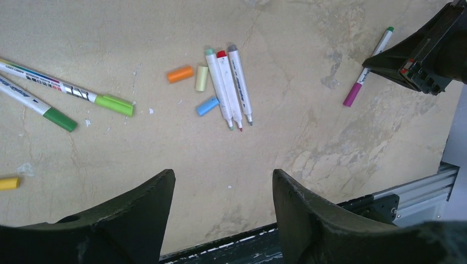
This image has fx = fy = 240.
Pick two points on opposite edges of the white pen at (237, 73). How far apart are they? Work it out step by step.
Physical size: about 11.2 cm
Endpoints: (231, 45), (250, 125)
Size in the image = sqrt((250 - 231)^2 + (125 - 45)^2) = 82 px
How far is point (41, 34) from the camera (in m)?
0.23
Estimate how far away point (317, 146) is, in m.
0.41
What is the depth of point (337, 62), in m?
0.37
